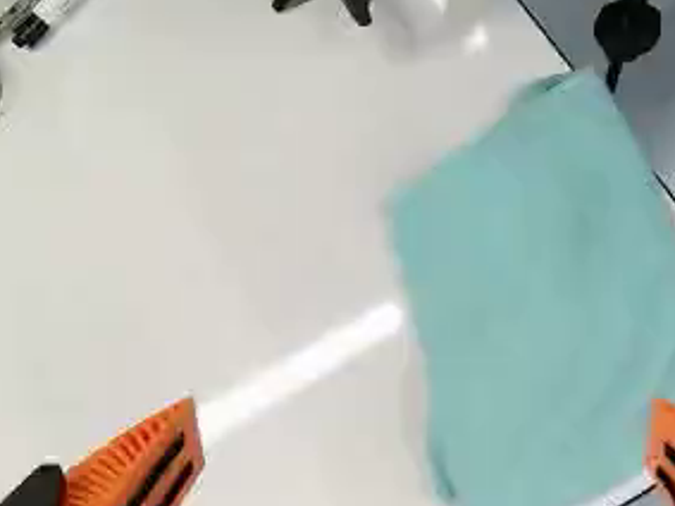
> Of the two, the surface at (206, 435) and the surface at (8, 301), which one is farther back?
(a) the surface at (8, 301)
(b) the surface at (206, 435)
a
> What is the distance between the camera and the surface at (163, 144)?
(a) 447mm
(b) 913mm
a
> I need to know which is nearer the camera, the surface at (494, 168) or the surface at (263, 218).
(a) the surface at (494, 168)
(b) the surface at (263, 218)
a
